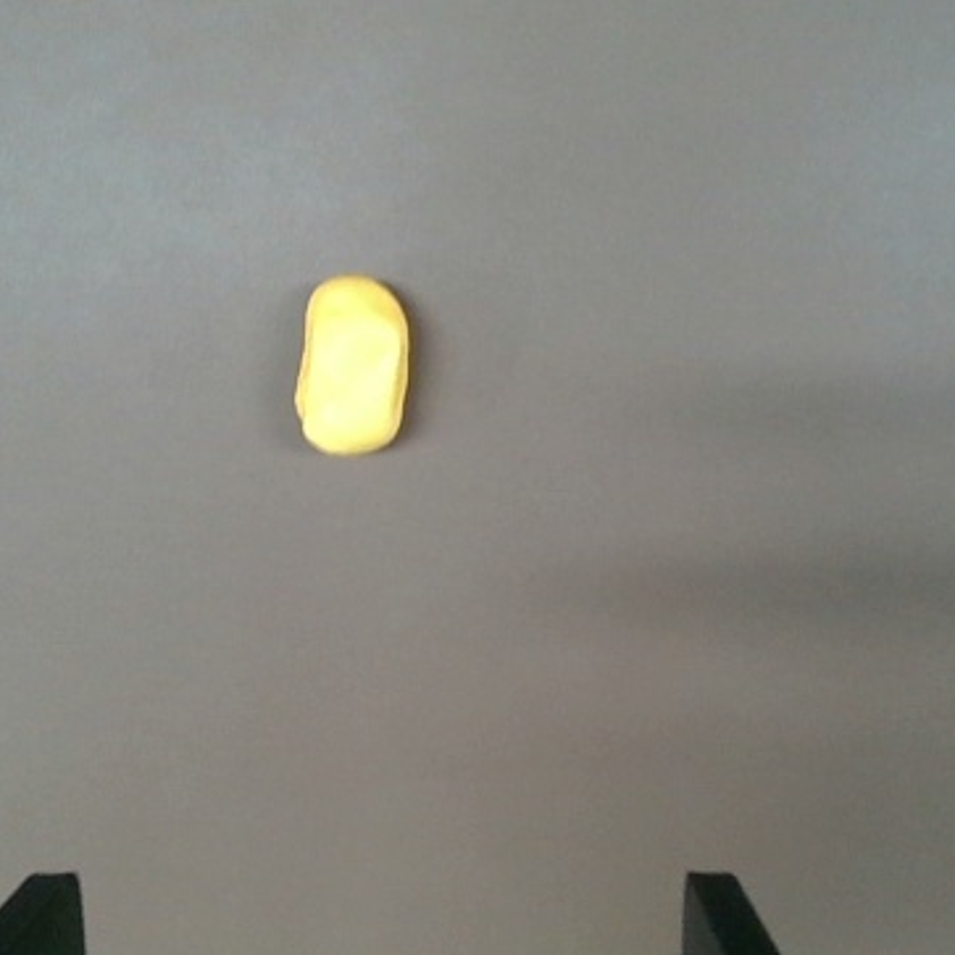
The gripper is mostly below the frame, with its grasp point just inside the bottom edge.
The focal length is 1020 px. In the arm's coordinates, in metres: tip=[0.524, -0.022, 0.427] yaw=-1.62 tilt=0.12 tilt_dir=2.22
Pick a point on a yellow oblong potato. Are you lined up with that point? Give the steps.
Yellow oblong potato: pixel (351, 385)
Spot straight below the gripper: (501, 539)
Error right in the picture ≈ -0.072 m
Error up in the picture ≈ 0.089 m
Picture right, in the arm's axes = (cos(yaw), sin(yaw)) = (cos(-1.62), sin(-1.62)) = (-0.049, -0.999)
Picture up, in the arm's axes = (-sin(yaw), cos(yaw)) = (0.999, -0.049)
Move = error right · picture right + error up · picture up = -0.072 · (-0.049, -0.999) + 0.089 · (0.999, -0.049) = (0.092, 0.068) m
New position = tip + move = (0.524, -0.022) + (0.092, 0.068) = (0.616, 0.046) m
Length of the move = √(0.092² + 0.068²) = 0.114 m
Lined up (within 0.02 m)? 0.114 ≥ 0.02, so no
